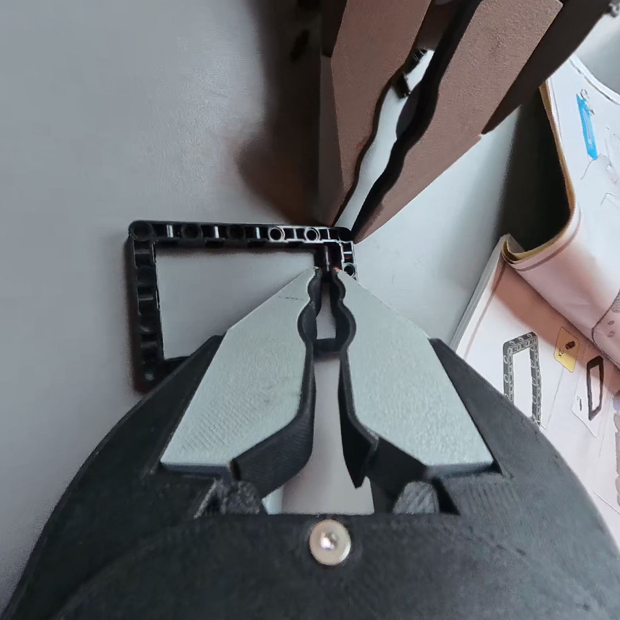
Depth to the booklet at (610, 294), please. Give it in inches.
Measured from the camera, the booklet at (610, 294) is 6.8 inches away.
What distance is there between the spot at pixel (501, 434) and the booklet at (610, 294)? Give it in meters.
The Euclidean distance from the spot at pixel (501, 434) to the booklet at (610, 294) measures 0.164 meters.
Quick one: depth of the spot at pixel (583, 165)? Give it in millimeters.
Along the camera's viewing axis, the spot at pixel (583, 165) is 203 millimeters out.
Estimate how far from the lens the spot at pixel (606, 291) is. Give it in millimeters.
The camera sees the spot at pixel (606, 291) at a depth of 173 millimeters.
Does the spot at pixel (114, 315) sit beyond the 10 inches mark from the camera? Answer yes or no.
no
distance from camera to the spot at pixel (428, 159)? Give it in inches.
The range from the camera to the spot at pixel (428, 159) is 5.1 inches.
